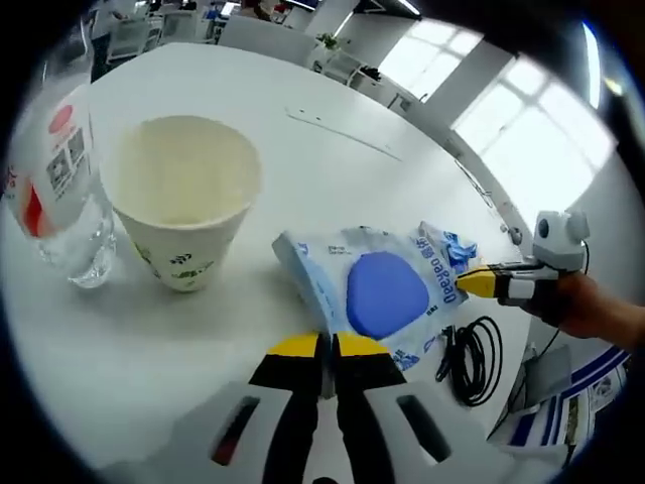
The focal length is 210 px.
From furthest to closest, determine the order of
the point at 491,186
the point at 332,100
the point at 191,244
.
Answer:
the point at 491,186
the point at 332,100
the point at 191,244

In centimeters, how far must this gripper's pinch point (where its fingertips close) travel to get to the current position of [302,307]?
2.5

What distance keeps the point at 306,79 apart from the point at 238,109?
0.43 meters

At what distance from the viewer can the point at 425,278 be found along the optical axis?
214 millimetres

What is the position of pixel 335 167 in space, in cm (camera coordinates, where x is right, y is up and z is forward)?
(0.8, 9.6, 26.8)

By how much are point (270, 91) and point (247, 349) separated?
43.1 cm

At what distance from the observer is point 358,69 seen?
92.20 inches

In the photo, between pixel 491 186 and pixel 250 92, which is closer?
pixel 250 92

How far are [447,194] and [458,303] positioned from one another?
0.41 m

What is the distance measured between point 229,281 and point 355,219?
14.7cm

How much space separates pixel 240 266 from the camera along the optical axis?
0.445ft

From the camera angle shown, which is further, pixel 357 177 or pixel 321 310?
pixel 357 177

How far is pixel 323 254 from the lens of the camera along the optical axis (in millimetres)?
155

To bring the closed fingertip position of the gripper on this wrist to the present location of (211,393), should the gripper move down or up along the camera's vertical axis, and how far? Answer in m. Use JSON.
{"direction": "down", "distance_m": 0.034}

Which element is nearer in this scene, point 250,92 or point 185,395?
point 185,395

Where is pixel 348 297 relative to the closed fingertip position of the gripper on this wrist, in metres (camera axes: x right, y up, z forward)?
(0.016, 0.010, 0.023)

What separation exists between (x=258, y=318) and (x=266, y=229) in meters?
0.07

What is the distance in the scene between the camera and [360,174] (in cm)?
29.2

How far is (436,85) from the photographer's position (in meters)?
2.30

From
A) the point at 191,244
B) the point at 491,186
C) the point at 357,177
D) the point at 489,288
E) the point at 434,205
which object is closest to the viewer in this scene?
the point at 191,244

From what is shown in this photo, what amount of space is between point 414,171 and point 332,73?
2.98m

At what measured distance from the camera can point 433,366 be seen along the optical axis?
16.8 cm

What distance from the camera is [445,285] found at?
21.7 cm

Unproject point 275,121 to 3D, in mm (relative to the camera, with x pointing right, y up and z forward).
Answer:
(-78, 173, 268)

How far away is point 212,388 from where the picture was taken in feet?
0.27

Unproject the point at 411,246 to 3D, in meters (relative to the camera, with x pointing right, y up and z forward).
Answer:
(0.094, -0.006, 0.230)

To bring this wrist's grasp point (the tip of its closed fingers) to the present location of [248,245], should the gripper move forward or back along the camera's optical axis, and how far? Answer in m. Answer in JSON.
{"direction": "forward", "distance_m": 0.023}
